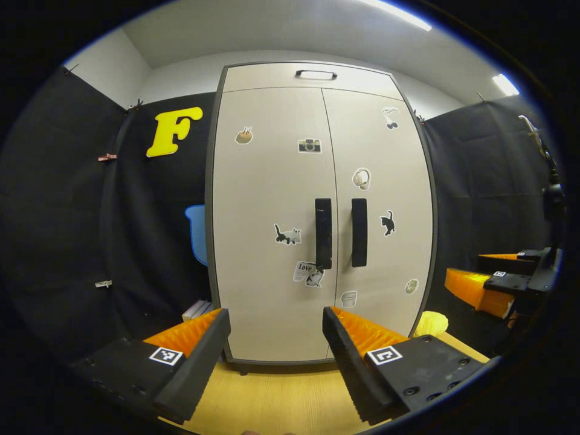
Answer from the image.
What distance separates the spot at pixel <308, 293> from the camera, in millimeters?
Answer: That's 377mm.
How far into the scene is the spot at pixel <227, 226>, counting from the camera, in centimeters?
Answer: It's roughly 37.2cm from the lens.
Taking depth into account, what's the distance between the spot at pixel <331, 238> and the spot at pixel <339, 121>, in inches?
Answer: I get 11.6in.
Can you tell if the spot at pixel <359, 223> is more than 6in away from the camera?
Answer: yes
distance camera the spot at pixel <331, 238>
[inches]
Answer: Around 14.6in.
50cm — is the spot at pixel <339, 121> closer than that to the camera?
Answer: yes
